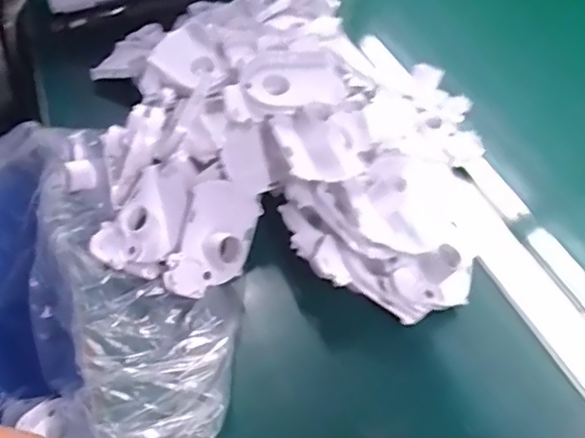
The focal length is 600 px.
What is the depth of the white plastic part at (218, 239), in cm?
50.7
